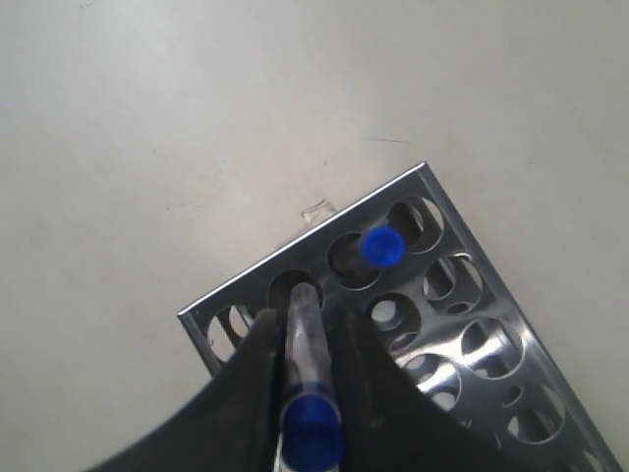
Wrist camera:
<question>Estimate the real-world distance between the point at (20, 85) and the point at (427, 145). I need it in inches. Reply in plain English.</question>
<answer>~9 in</answer>
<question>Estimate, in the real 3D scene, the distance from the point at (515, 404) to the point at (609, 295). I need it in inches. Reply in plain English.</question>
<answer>Around 5 in, point to point.</answer>
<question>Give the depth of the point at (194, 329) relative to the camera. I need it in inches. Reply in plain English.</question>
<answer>Estimated at 7 in.</answer>
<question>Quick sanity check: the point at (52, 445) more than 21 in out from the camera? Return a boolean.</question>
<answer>False</answer>
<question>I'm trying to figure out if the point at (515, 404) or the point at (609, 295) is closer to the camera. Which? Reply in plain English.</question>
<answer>The point at (515, 404) is closer.</answer>
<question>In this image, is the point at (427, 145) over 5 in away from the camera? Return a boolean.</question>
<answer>True</answer>
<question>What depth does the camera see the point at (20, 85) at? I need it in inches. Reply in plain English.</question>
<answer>Looks like 11 in.</answer>
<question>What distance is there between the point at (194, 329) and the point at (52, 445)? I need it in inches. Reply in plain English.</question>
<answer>Close to 6 in.</answer>
